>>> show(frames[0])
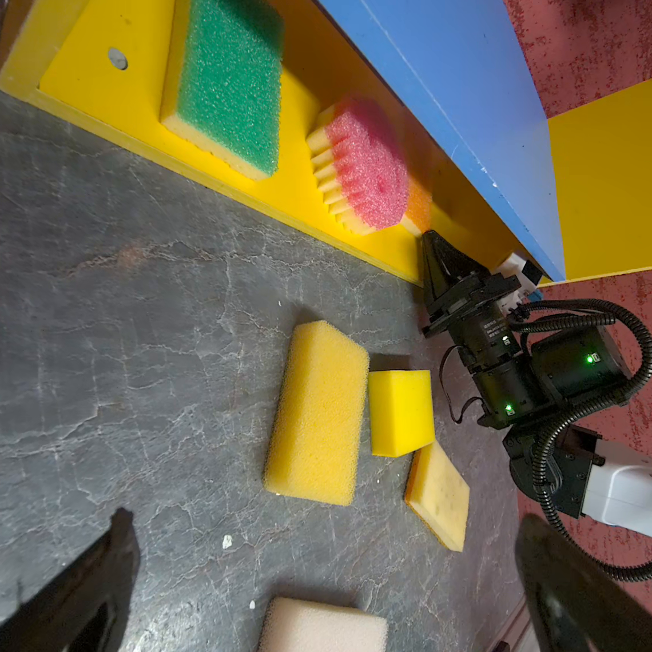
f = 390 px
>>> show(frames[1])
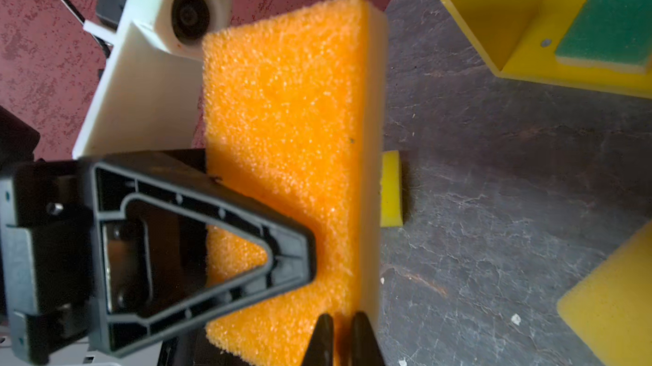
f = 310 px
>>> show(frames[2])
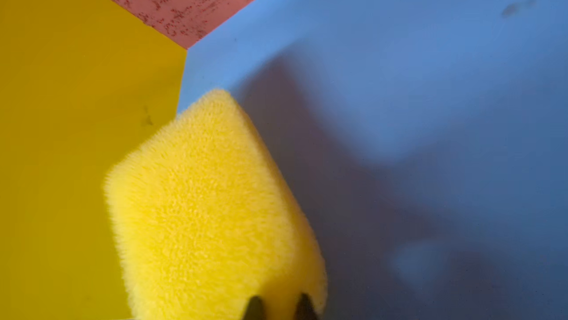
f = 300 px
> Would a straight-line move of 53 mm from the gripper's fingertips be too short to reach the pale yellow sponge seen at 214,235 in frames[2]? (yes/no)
no
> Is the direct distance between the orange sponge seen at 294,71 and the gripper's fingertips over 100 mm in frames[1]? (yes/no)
no
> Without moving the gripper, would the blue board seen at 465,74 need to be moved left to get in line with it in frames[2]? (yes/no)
yes
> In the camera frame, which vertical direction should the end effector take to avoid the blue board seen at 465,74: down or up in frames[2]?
down
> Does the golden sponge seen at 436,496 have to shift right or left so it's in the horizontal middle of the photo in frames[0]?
left
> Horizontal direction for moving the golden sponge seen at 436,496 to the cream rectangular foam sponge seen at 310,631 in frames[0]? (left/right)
left
